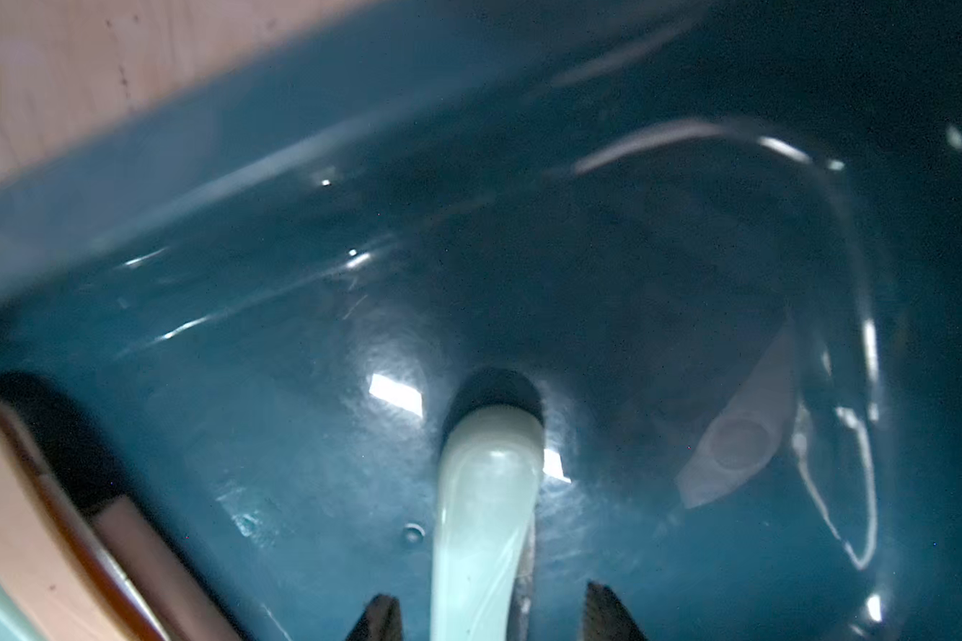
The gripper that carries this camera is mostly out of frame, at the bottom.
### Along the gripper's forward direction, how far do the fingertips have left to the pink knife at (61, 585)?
10 millimetres

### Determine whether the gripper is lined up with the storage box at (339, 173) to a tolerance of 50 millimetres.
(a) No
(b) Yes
a

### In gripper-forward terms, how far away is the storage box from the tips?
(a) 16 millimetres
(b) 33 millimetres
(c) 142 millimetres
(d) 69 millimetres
b

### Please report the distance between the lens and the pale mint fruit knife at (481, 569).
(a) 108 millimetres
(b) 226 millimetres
a

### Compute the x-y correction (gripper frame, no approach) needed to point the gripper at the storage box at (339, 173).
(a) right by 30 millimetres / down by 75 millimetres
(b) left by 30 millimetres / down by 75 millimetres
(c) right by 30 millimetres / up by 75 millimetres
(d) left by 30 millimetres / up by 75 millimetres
d

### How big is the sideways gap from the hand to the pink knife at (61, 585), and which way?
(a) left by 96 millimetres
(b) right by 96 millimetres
a

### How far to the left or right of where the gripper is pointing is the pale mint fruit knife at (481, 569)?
Left by 4 millimetres

